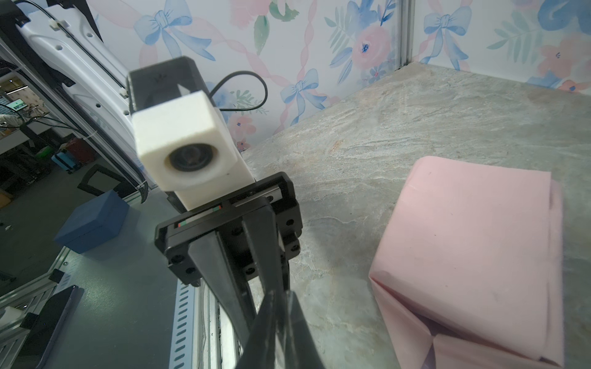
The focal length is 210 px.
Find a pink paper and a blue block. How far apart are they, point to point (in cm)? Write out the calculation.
Pink paper: pixel (466, 265), depth ~ 20.1 cm
Blue block: pixel (93, 224), depth ~ 55.8 cm
Difference in the image plane ~ 68.4 cm
Depth difference = 55.8 - 20.1 = 35.7 cm
Straight-line distance = sqrt(difference in the image plane**2 + depth difference**2) = sqrt(68.4**2 + 35.7**2) = 77.2 cm
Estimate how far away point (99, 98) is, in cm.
24.0
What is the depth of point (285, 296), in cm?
9.9
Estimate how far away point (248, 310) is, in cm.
10.7
